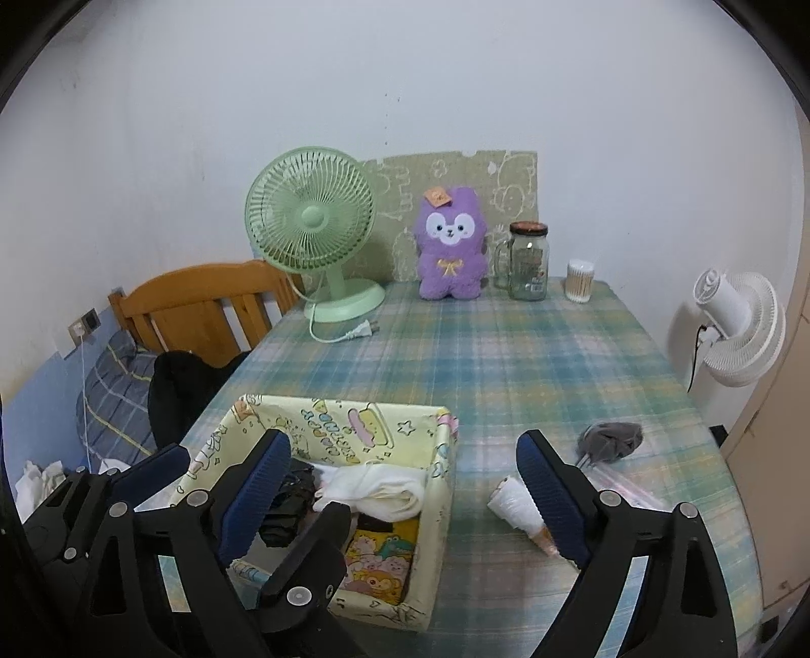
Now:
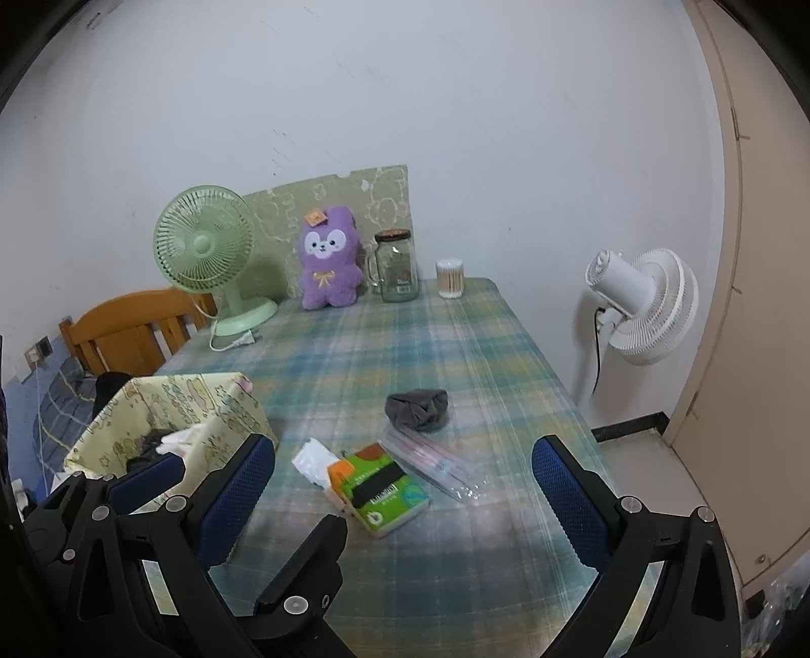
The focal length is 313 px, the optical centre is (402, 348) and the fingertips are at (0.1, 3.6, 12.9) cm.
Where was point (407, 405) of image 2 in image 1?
[613, 441]
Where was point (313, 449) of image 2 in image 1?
[513, 489]
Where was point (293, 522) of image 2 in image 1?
[496, 574]
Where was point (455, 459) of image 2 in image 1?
[645, 494]
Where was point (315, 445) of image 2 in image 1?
[514, 485]
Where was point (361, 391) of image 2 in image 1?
[530, 411]
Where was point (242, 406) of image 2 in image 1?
[452, 452]
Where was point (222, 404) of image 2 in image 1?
[441, 457]
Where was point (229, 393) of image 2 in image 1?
[442, 438]
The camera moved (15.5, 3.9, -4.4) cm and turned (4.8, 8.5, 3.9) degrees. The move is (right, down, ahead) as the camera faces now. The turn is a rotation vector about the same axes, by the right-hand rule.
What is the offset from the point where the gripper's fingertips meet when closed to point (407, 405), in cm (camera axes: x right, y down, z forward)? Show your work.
Same point in image 1: (613, 441)
Lens distortion: too large to triangulate
Depth ≈ 28.7 cm
Right of the camera = (x − centre x) × depth / focal length = (407 − 402) × 28.7 / 313 = 0.5 cm
Down from the camera = (y − centre y) × depth / focal length = (405 − 348) × 28.7 / 313 = 5.2 cm
Offset = (right, down, depth) − fingertips = (0.5, 5.2, 28.7) − (0.1, 3.6, 12.9) = (0.4, 1.6, 15.8) cm
Is that point where the fingertips would close? no
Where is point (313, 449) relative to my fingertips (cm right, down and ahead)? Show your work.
Same point in image 1: (513, 489)
Lens distortion: too large to triangulate
Depth ≈ 28.2 cm
Right of the camera ≈ -8.6 cm
Down from the camera ≈ 9.7 cm
Offset = (right, down, depth) − fingertips = (-8.6, 9.7, 28.2) − (0.1, 3.6, 12.9) = (-8.7, 6.1, 15.3) cm
Is that point where the fingertips would close? no
